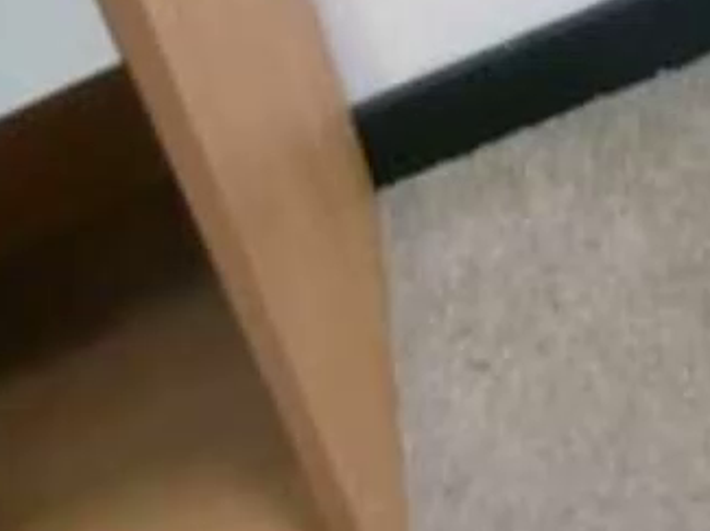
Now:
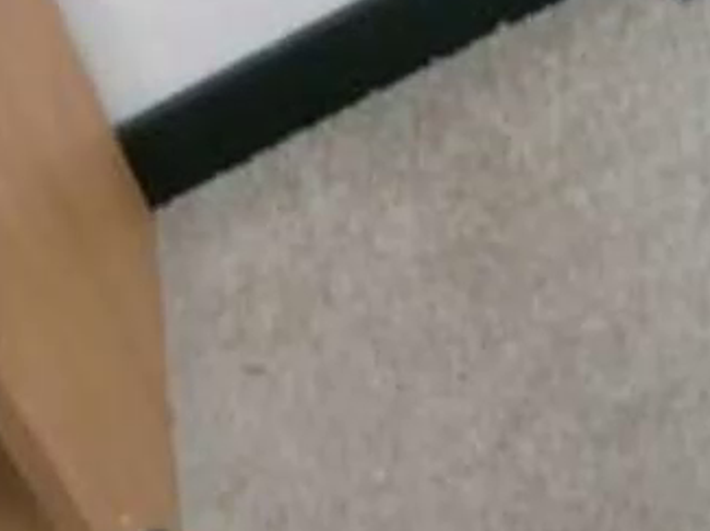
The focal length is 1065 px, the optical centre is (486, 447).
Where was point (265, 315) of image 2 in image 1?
[491, 311]
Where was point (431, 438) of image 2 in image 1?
[660, 459]
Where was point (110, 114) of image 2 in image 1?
[347, 95]
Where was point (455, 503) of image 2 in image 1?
[684, 529]
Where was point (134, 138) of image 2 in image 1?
[367, 120]
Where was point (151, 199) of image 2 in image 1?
[377, 180]
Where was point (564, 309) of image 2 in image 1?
out of view
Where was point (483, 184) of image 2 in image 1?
out of view
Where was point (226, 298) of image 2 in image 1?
[452, 288]
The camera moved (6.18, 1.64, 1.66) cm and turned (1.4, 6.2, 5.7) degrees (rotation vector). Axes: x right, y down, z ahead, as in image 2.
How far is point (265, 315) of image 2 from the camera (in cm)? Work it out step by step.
In image 1: (491, 311)
Lens distortion: small, but non-square pixels can throw off triangulation
Depth ≈ 65.7 cm
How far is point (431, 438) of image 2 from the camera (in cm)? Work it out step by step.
In image 1: (660, 459)
Lens distortion: small
With the camera's turn undone = (660, 459) rotated by (-1.4, -6.2, -5.7) degrees = (545, 473)
Parallax in x = 545 - 431 = 114 px
Pixels from centre = 545 - 486 = 59 px
Depth = (focal length * move right - pixels from centre * move ahead) / parallax = (1065 * 6.18 - 59 * 1.66) / 114 = (6581.7 - 97.94) / 114 = 6483.76 / 114 = 56.9 cm
